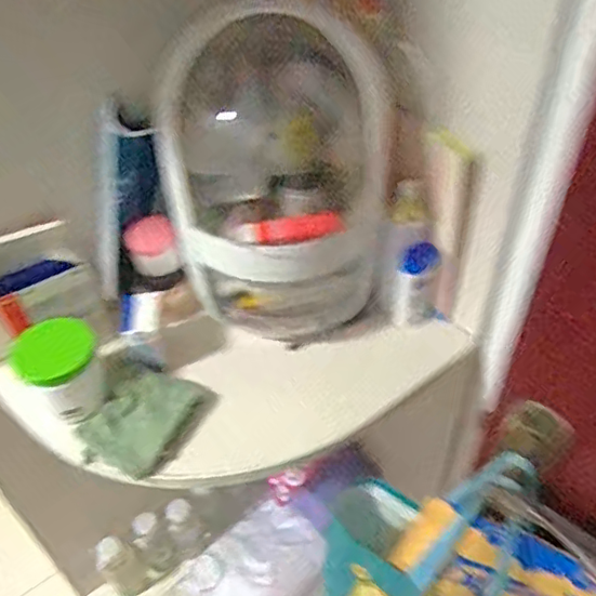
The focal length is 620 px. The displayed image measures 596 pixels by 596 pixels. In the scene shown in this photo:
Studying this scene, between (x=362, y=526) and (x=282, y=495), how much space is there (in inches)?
20.04

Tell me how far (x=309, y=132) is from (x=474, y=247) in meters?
0.236

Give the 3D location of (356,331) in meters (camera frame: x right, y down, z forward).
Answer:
(0.077, 0.044, 0.805)

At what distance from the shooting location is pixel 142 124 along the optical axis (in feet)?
2.257

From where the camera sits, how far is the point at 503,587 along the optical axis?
21.19 inches

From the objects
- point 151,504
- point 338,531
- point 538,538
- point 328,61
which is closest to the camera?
point 538,538

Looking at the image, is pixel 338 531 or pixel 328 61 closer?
pixel 328 61

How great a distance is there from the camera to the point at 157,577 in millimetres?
1215

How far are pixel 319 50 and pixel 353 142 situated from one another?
10.3 cm

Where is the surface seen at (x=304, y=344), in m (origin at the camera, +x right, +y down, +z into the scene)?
(0.009, 0.060, 0.801)

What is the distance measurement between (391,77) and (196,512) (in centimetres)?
88.4

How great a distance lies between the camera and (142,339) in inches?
28.97

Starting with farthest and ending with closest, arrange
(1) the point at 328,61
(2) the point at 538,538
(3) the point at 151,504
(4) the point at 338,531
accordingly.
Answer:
1. (3) the point at 151,504
2. (4) the point at 338,531
3. (1) the point at 328,61
4. (2) the point at 538,538

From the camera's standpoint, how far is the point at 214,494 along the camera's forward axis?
1.191m

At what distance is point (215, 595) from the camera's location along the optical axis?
1.181 m

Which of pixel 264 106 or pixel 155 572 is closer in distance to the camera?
pixel 264 106

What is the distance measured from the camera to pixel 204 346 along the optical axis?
0.802 m

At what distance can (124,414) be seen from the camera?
72.2 cm

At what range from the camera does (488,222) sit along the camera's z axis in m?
0.699

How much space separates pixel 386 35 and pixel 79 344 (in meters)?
0.473

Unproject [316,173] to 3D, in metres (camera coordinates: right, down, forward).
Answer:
(0.021, -0.140, 0.695)

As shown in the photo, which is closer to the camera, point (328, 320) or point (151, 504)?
point (328, 320)

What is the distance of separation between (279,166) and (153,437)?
0.331m
